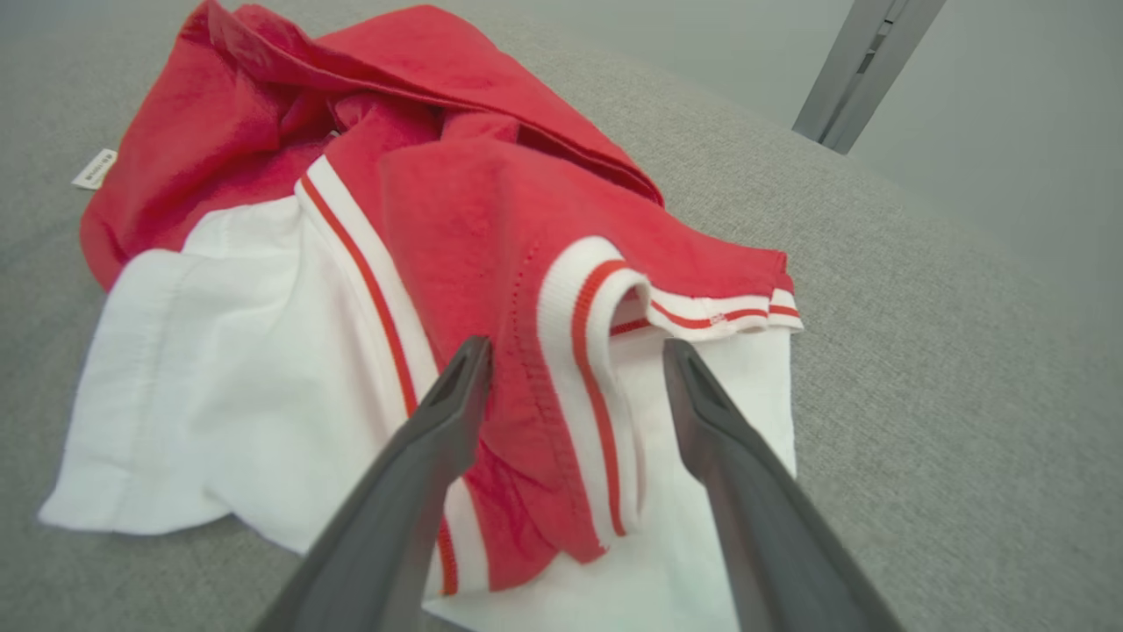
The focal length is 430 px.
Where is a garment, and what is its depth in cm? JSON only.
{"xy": [364, 204], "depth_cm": 15.7}
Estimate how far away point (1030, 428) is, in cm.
15.4
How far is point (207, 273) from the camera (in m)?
0.15
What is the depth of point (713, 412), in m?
0.08
